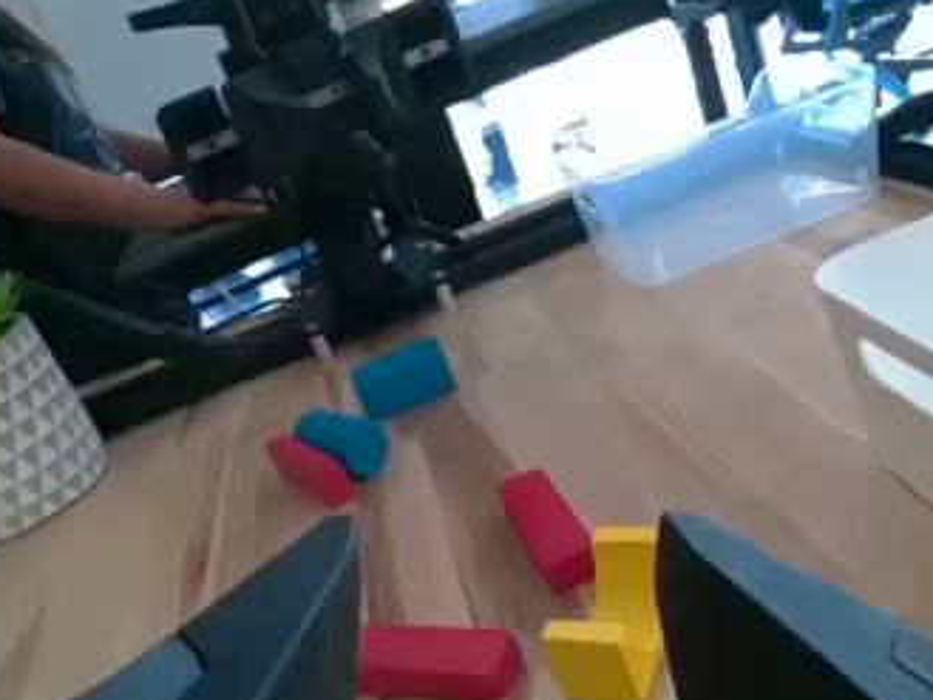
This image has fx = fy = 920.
Does a push to the right in the image carry the red block seen at (423, 661) toward or away from the yellow block seen at (599, 656)?
a) away from b) toward
b
If the arm drove the camera straight at either of the red block seen at (423, 661) or the blue block seen at (341, 435) at the same speed, which would leave less time to stop before impact?
a) the blue block b) the red block
b
With the picture turned half a revolution, where would the yellow block seen at (599, 656) lie relative to the gripper, right or left?
a) right b) left
b
In a camera frame with z pointing forward, is the z-offset from the blue block seen at (341, 435) to the red block seen at (423, 661) negative or positive?
a) positive b) negative
b
